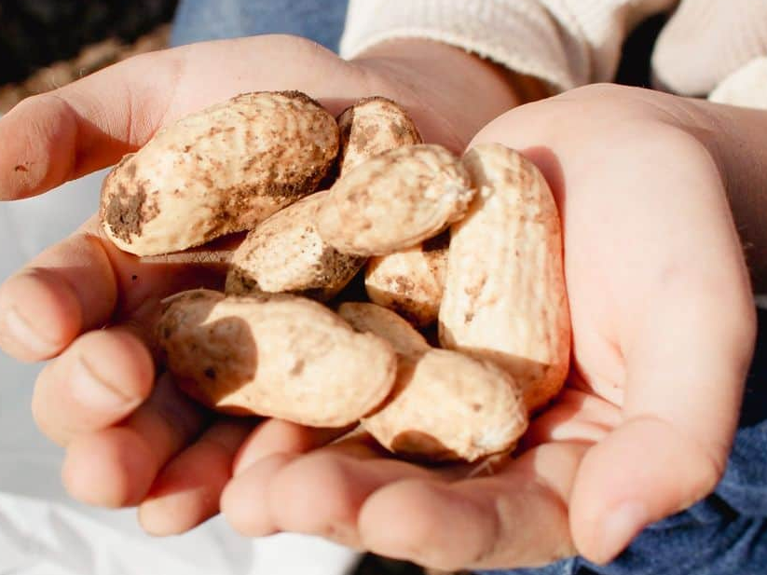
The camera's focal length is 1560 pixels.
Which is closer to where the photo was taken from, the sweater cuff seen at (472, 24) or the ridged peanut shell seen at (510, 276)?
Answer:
ridged peanut shell
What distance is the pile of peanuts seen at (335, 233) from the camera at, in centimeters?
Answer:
25.4
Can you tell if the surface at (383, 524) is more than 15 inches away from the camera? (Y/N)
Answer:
N
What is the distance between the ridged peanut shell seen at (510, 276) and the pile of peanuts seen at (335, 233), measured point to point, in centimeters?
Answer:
2.9
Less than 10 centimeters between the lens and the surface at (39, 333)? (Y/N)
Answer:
N
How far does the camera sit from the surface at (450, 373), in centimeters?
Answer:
24.1
